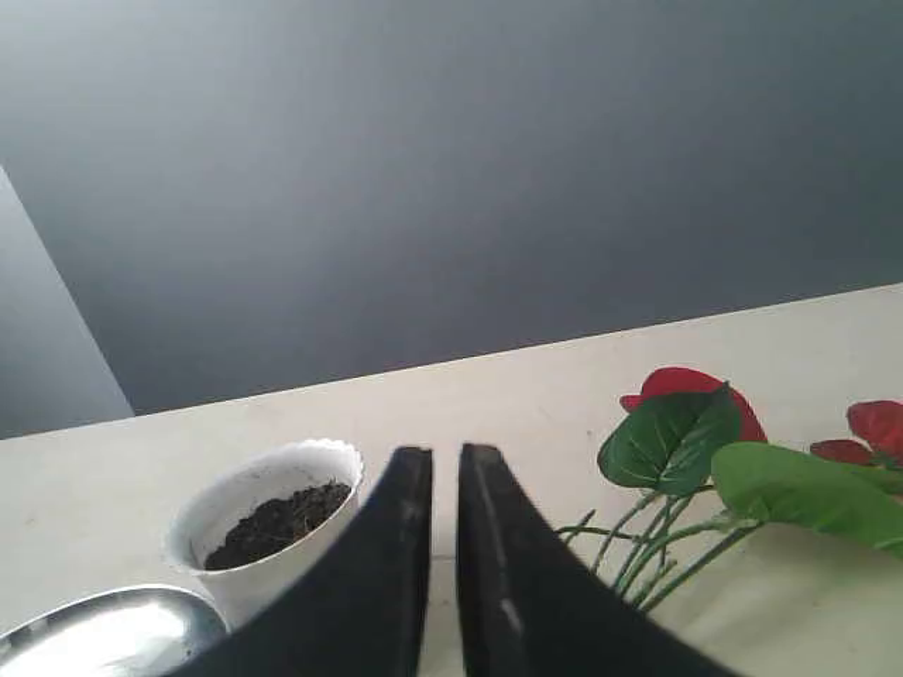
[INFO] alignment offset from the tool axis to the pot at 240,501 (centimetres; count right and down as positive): [-13.6, 21.1]
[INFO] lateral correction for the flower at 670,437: right
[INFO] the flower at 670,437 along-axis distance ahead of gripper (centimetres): 24.3
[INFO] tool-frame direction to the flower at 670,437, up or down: down
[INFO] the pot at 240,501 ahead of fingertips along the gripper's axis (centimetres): 29.4
